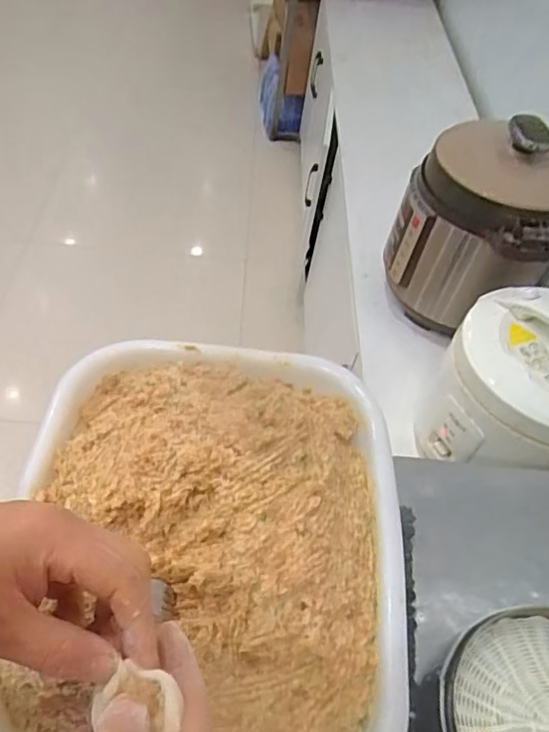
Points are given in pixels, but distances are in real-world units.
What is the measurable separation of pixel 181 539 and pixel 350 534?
0.13 m

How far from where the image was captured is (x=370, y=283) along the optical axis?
119.8 centimetres

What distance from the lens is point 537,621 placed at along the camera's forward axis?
48.7cm

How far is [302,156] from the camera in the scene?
7.843 feet

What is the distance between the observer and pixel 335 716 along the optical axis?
35.8 cm

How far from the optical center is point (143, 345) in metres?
0.54

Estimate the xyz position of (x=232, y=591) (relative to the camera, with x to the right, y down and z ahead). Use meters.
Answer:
(-0.030, 0.158, 0.374)

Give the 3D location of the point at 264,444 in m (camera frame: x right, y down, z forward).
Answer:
(-0.009, 0.063, 0.437)

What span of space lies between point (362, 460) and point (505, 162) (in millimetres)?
688

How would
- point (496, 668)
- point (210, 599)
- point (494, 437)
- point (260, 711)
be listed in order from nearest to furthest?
point (260, 711) < point (210, 599) < point (496, 668) < point (494, 437)

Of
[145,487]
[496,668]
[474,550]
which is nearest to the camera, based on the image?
[145,487]

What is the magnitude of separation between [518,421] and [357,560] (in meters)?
0.39

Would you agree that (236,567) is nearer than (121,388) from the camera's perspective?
Yes

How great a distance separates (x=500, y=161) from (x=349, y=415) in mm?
651

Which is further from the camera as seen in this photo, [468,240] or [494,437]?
[468,240]

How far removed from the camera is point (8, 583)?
217 millimetres

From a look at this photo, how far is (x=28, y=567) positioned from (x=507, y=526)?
1.779 feet

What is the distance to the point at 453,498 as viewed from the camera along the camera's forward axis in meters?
0.62

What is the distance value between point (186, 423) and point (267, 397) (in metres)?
0.08

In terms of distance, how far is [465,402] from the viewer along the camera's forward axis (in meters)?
0.76

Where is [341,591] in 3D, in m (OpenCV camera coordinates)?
(0.048, 0.165, 0.396)

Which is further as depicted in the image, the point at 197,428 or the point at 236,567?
the point at 197,428

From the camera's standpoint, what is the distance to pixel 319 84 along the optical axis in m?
2.17
